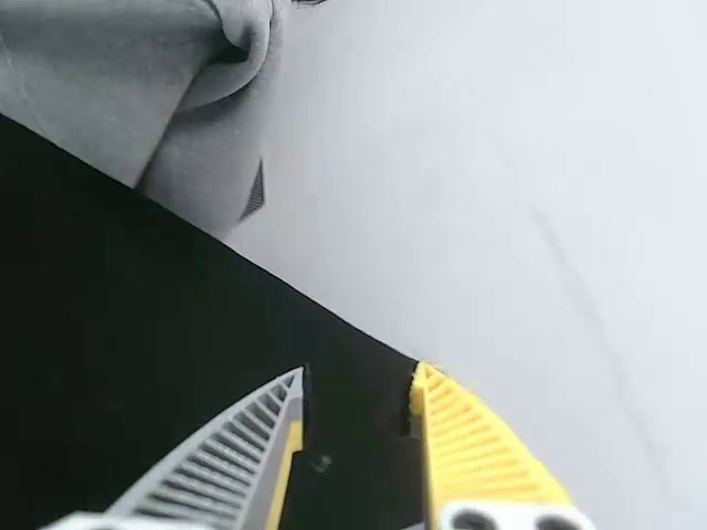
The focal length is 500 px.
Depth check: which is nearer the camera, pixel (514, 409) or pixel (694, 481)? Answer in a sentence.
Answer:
The closer one is pixel (694, 481).
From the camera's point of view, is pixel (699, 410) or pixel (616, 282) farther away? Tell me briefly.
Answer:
Looks like pixel (616, 282).
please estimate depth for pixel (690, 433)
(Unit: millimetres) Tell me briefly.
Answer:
Depth: 492 millimeters.
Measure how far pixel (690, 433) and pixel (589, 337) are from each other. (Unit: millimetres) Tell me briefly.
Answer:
Estimated: 131 millimeters.
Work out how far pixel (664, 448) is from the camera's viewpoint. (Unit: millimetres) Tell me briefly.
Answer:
500 millimeters.
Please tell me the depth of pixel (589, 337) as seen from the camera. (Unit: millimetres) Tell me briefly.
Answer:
Roughly 572 millimeters from the viewpoint.
